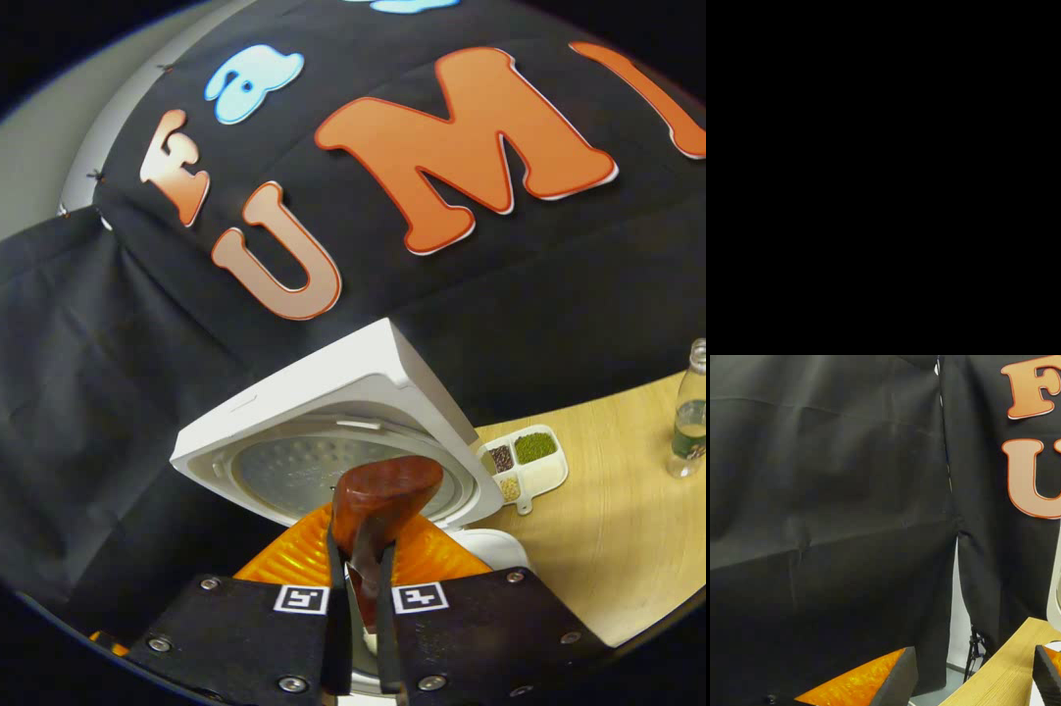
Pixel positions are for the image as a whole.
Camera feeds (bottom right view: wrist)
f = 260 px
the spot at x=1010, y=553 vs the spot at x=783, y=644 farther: spot at x=1010, y=553
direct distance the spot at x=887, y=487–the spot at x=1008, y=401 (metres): 0.594
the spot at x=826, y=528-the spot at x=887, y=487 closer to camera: spot at x=826, y=528
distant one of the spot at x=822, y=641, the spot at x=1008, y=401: spot at x=1008, y=401
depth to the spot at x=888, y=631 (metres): 0.802
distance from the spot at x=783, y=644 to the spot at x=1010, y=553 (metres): 0.861
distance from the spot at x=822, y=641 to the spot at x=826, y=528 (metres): 0.342
